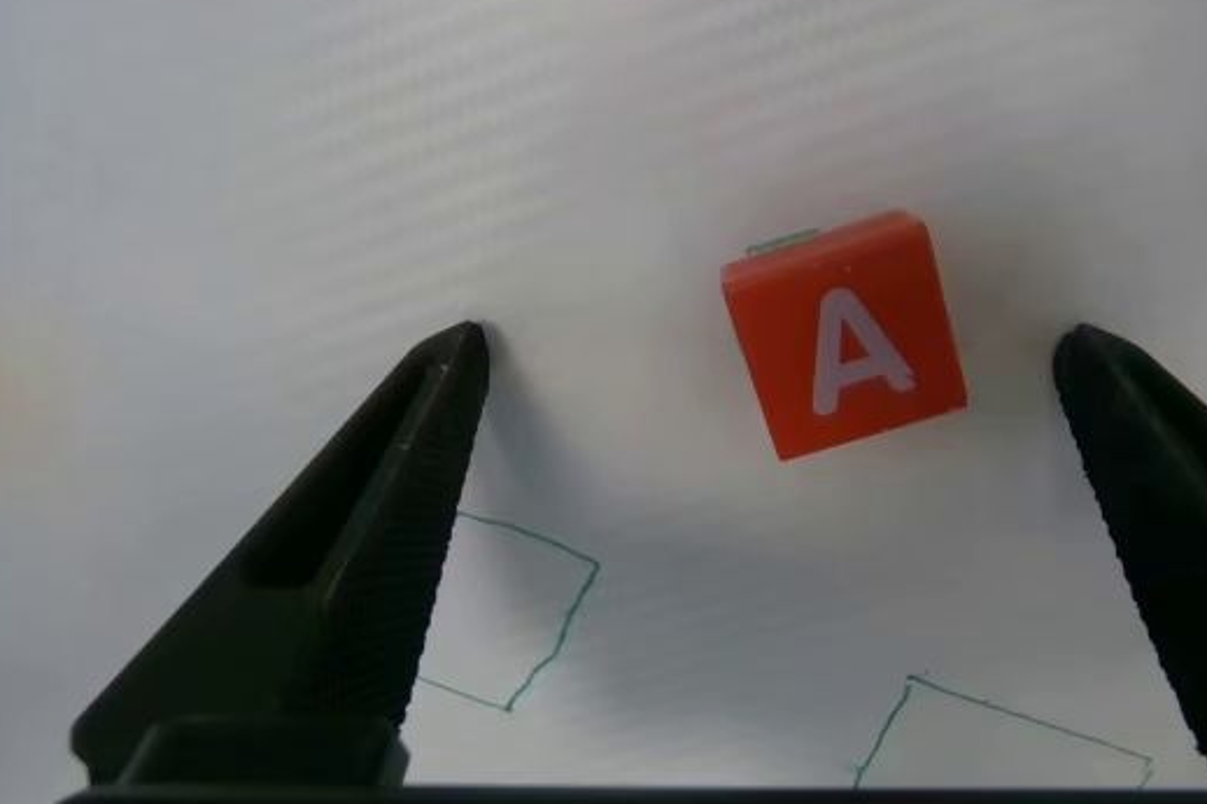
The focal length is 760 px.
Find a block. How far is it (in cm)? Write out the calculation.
Pixel: (837, 304)
Opposite edges: (746, 361), (945, 302)
Size in the image = √((945 - 746)² + (361 - 302)²) = 208 px
Physical size ≈ 2.9 cm
Depth = focal length × physical size / size in the image = 760 × 2.9 / 208 = 10.6 cm
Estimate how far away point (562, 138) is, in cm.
11.2
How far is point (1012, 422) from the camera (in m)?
0.126
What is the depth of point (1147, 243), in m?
0.115
